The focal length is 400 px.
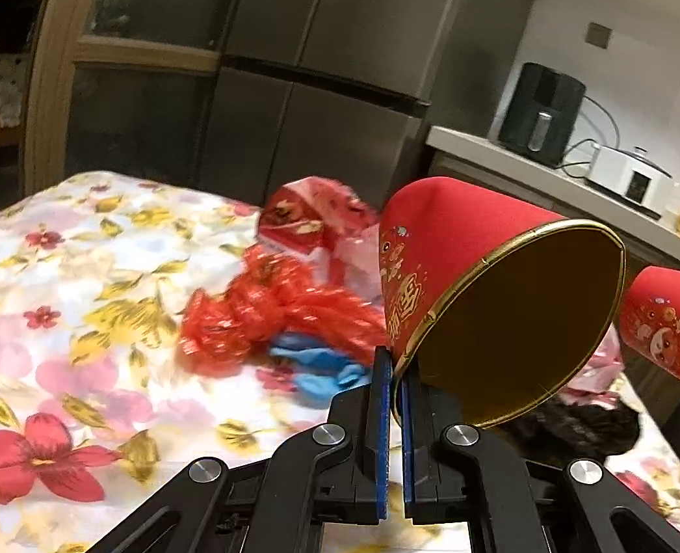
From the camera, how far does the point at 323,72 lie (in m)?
0.888

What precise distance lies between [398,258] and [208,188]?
123.6 cm

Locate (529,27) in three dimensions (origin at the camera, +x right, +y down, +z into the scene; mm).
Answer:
(667, -921, 1124)

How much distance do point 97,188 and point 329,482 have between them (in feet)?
1.645

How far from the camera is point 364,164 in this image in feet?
2.928

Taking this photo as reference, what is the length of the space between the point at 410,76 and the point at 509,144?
1.566ft

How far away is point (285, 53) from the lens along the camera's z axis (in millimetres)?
940

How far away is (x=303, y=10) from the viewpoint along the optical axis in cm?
87.3

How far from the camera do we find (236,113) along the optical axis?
3.587 feet

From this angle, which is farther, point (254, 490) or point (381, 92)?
point (381, 92)

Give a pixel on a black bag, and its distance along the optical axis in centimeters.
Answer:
(584, 426), 19.0 centimeters

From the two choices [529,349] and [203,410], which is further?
[203,410]

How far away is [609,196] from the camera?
2.993 ft

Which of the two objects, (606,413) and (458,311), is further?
(606,413)

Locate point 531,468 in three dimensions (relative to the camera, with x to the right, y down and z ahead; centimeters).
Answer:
(3.8, 4.1, 6.9)

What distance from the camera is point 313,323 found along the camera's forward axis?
25.4 cm

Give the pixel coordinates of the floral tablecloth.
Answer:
(44, 341)

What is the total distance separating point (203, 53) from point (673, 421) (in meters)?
1.439

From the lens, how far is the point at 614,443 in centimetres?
18.1
